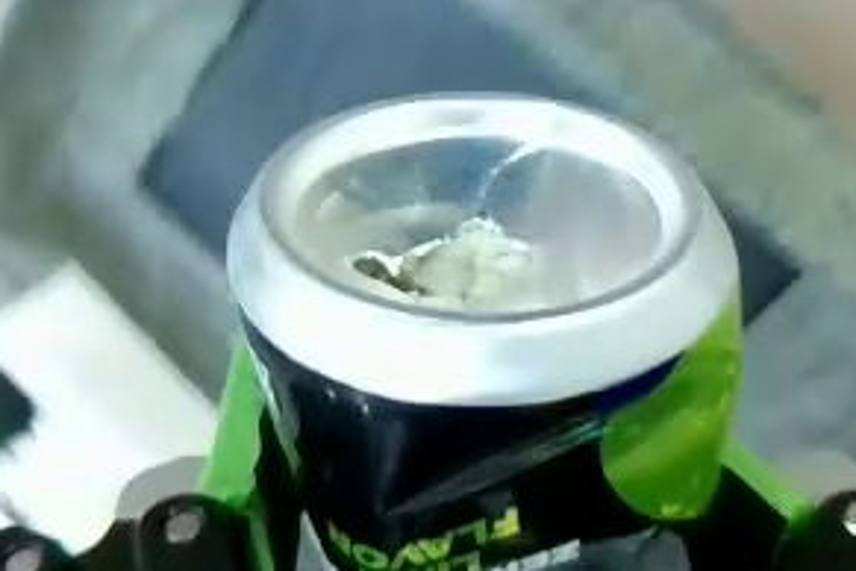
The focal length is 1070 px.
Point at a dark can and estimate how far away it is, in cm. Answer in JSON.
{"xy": [483, 284], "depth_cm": 10.8}
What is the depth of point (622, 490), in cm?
10.5
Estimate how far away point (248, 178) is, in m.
0.392
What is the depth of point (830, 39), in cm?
32.2
